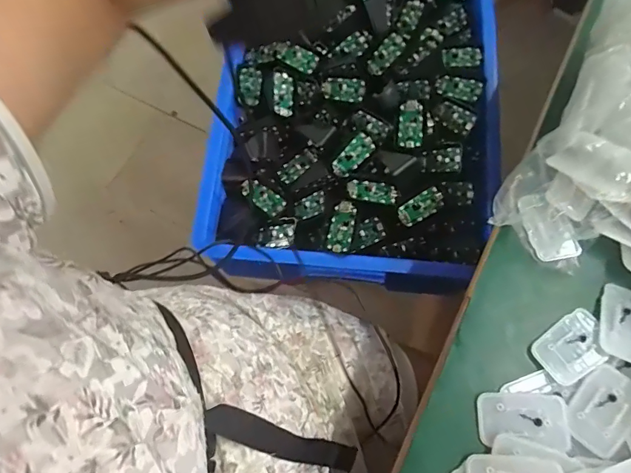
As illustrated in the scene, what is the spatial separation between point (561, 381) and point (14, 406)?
15.32 inches

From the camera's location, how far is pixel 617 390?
1.165ft

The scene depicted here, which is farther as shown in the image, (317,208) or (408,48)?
(408,48)

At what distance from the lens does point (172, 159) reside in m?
1.189

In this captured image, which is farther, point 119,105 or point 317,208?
point 119,105

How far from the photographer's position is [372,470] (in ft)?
1.485

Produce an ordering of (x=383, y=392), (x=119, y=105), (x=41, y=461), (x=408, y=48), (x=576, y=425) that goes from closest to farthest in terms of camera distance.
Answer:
1. (x=41, y=461)
2. (x=576, y=425)
3. (x=383, y=392)
4. (x=408, y=48)
5. (x=119, y=105)

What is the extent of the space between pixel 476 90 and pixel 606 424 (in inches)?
17.23

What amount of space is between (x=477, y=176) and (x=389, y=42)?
0.766ft

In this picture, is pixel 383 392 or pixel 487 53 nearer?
pixel 383 392

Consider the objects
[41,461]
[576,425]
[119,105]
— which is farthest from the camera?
[119,105]

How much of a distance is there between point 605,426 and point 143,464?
0.352m

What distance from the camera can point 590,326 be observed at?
378 millimetres

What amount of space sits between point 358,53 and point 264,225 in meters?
0.295

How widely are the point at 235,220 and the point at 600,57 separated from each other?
441 mm

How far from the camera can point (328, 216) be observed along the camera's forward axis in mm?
545

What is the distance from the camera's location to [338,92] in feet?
2.005

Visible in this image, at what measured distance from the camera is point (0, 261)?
17.1 cm

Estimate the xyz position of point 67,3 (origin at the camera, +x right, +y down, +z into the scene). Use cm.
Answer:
(-13.6, -12.8, 23.1)

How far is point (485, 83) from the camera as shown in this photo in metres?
0.594

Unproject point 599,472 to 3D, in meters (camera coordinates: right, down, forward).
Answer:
(0.217, 0.180, 0.325)

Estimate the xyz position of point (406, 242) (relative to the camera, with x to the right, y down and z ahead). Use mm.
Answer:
(121, 7, 562)

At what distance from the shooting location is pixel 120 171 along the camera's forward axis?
115.9 centimetres
